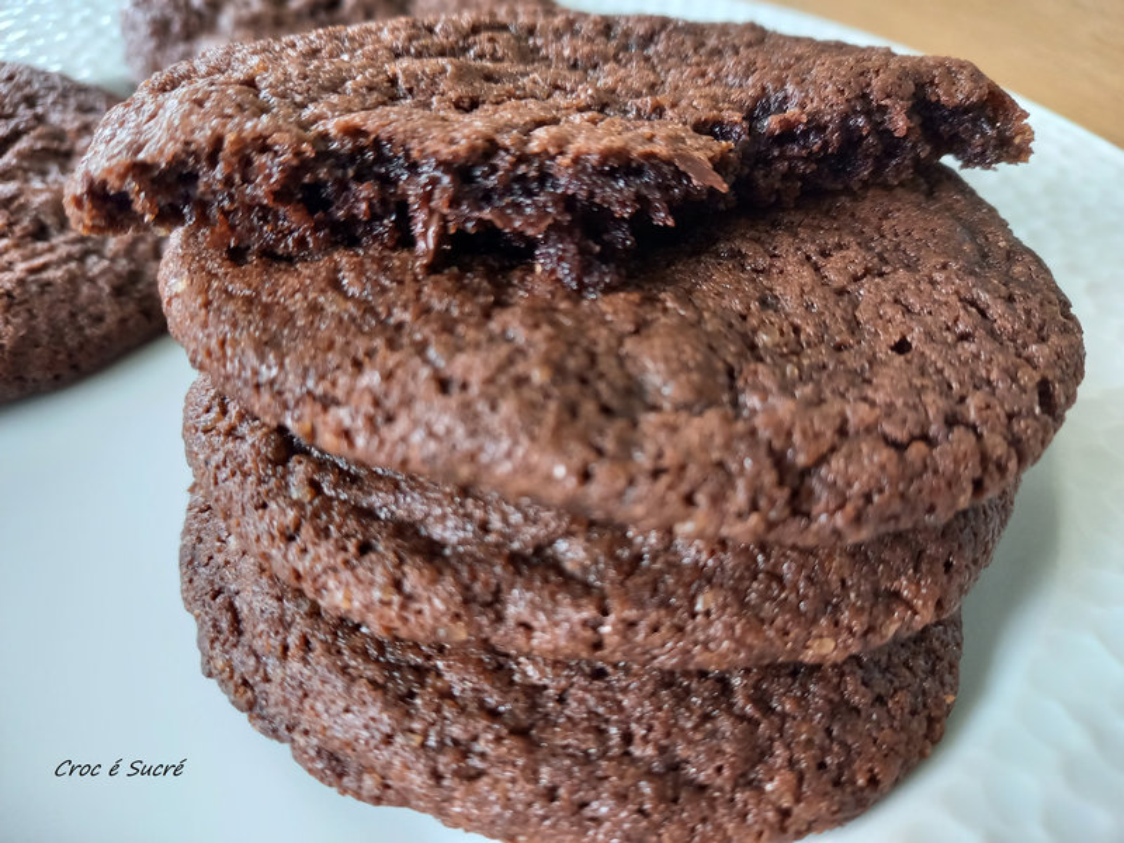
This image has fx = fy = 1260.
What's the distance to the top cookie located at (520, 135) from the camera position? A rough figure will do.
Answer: 4 in.
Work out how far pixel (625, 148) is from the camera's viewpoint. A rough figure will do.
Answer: 4 in.
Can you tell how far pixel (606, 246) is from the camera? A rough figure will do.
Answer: 4 in.
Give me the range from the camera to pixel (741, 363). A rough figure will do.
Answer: 4 in.
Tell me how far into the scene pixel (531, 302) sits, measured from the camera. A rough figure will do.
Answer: 4 in.
